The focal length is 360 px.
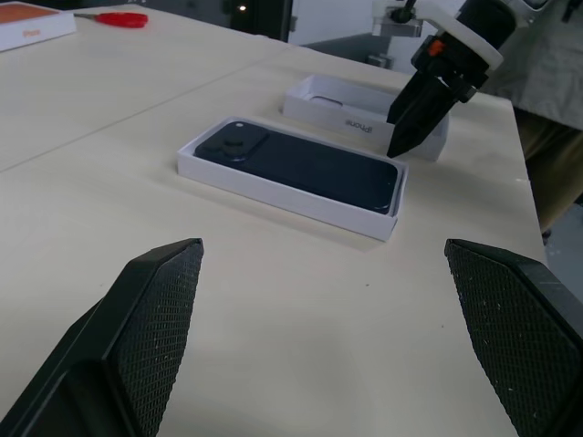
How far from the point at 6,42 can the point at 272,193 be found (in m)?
0.44

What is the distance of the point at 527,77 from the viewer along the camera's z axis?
883 mm

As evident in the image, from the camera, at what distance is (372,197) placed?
26.2 centimetres

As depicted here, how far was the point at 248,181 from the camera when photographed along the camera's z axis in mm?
265

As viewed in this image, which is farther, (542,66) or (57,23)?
(542,66)

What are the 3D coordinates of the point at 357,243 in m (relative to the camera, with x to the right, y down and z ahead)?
(0.047, 0.017, 0.253)

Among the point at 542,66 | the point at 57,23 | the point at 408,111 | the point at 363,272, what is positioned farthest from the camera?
the point at 542,66

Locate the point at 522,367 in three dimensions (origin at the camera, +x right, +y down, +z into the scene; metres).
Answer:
(0.045, 0.029, 0.069)

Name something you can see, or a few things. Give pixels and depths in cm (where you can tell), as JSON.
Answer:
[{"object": "white box", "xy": [278, 192], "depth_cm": 26.2}, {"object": "lid", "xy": [361, 107]}]

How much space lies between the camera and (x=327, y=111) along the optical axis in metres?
0.39

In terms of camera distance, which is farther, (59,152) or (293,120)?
(293,120)

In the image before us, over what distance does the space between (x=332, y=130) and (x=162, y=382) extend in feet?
1.16

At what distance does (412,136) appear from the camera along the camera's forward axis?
32.8cm

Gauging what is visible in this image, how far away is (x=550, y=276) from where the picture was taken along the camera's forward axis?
7.1cm

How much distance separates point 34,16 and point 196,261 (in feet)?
1.90

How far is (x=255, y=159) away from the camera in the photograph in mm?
281

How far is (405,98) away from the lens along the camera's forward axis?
1.143ft

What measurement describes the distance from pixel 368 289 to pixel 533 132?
964 mm
